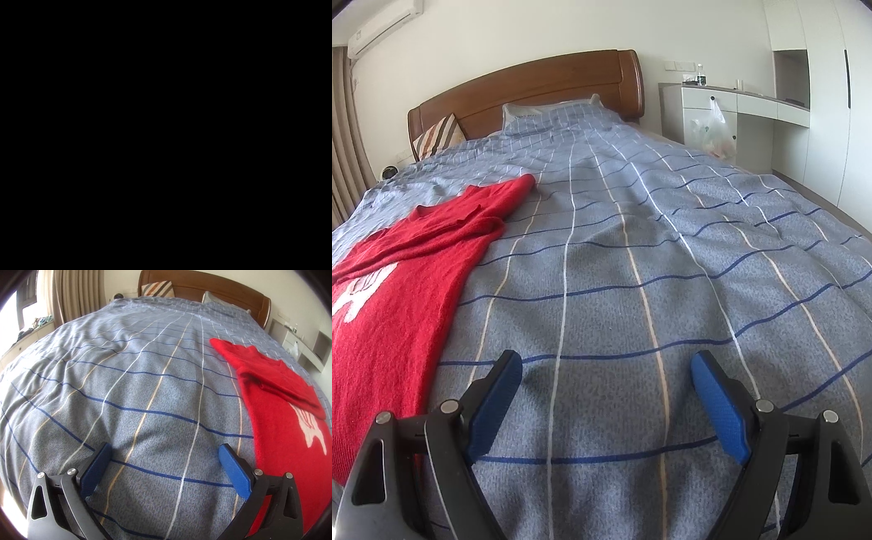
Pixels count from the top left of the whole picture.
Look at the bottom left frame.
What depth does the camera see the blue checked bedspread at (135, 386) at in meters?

0.134 m

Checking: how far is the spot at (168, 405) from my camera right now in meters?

0.115 m

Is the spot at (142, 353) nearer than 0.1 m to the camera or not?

no

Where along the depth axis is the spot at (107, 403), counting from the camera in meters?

0.119 m

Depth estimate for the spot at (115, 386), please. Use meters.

0.134 m

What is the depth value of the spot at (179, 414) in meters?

0.109 m

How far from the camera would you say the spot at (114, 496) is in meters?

0.065 m

